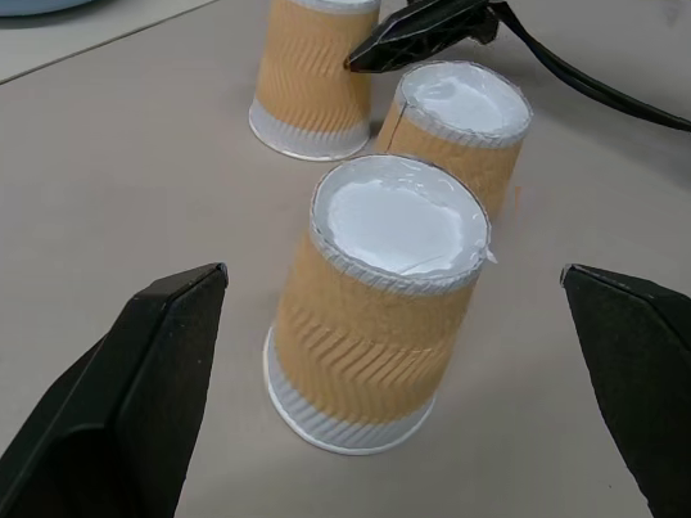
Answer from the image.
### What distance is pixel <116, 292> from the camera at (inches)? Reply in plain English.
Looks like 8.4 inches.

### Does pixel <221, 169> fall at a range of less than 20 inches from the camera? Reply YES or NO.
YES

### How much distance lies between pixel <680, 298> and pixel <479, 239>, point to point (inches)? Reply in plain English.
Around 2.7 inches, point to point.

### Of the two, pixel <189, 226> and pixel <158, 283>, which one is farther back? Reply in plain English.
Pixel <189, 226> is the farther one.

